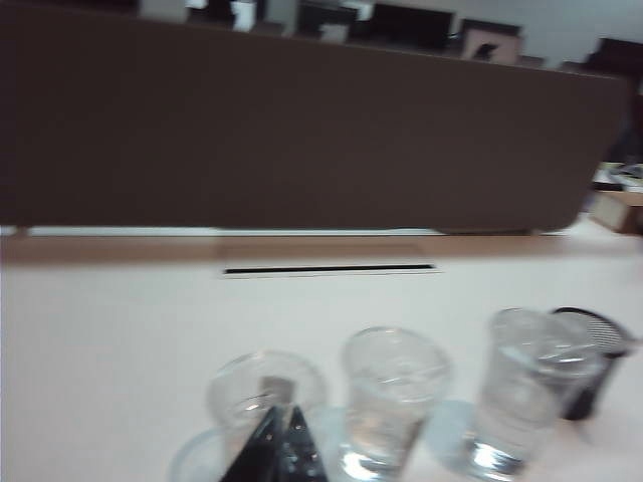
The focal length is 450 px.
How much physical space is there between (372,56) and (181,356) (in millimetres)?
533

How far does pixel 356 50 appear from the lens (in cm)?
72.3

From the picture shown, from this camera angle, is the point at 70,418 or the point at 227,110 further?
the point at 227,110

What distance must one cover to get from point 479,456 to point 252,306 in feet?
1.139

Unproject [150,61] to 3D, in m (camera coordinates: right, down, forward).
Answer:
(-0.262, -0.263, 0.668)

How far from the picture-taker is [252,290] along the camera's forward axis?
0.688 m

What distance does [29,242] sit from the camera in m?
0.732

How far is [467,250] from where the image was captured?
91.5 cm

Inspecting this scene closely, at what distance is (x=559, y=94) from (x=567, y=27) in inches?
106.16

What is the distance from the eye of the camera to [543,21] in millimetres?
2995

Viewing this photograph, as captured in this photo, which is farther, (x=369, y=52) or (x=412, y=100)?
(x=412, y=100)

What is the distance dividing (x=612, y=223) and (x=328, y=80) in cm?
84.5

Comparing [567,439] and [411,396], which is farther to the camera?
[567,439]

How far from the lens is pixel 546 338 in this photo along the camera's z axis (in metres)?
0.404

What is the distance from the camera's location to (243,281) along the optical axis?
0.708m

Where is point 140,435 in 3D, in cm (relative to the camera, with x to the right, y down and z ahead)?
(-18.3, 18.6, 44.1)

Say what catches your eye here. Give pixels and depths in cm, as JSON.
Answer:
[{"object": "shortest cup", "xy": [263, 386], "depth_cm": 37.3}]

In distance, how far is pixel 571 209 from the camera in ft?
3.380
